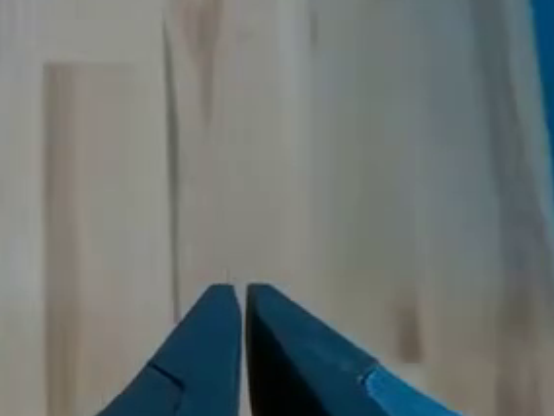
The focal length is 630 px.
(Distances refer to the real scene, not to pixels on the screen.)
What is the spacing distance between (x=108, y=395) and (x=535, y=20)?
0.687ft

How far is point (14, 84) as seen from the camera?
0.212m

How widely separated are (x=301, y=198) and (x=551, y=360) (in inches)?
4.24

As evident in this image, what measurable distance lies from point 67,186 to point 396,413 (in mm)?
171

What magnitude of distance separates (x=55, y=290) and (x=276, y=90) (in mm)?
105

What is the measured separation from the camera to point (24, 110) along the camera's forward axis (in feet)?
0.695

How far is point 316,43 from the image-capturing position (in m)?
0.239

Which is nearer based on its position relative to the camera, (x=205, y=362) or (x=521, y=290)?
(x=205, y=362)

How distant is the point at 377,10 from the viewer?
24.6 cm

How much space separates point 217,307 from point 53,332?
13.1 cm

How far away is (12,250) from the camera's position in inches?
8.06

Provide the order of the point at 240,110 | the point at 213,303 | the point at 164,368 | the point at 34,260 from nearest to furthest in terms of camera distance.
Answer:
1. the point at 164,368
2. the point at 213,303
3. the point at 34,260
4. the point at 240,110

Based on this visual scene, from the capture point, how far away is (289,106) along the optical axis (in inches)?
9.19

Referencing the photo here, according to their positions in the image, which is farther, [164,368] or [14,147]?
[14,147]

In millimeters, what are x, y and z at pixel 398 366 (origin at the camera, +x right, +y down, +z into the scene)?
(42, 55, 229)

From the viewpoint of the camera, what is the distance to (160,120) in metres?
0.222

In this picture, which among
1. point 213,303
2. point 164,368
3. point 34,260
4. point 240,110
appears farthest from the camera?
point 240,110

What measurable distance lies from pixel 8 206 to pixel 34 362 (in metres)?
0.053

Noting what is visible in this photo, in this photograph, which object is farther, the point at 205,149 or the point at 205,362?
the point at 205,149

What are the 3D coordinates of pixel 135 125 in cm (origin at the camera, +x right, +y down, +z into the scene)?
(-5.0, -2.9, 22.0)

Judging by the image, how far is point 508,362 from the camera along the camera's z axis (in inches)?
9.39

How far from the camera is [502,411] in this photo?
0.773ft

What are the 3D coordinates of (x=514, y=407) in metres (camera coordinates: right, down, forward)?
(0.083, 0.071, 0.237)
